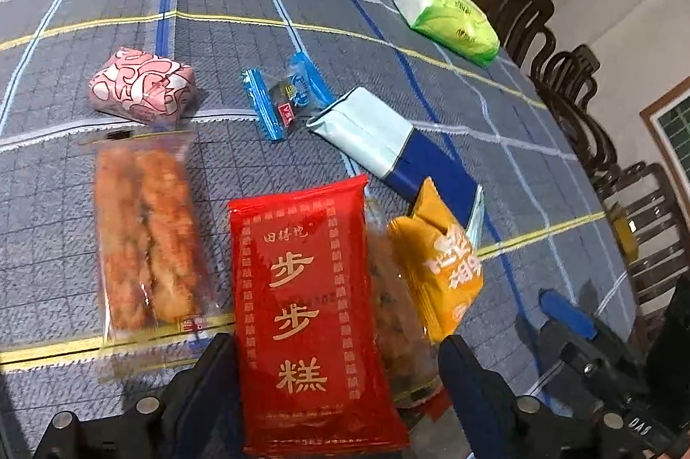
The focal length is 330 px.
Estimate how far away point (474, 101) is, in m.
0.309
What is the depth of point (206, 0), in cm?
19.0
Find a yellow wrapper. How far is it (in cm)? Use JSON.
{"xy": [441, 265], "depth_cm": 14.4}
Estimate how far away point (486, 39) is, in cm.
33.3
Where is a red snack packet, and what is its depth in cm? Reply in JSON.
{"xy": [314, 389], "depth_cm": 9.8}
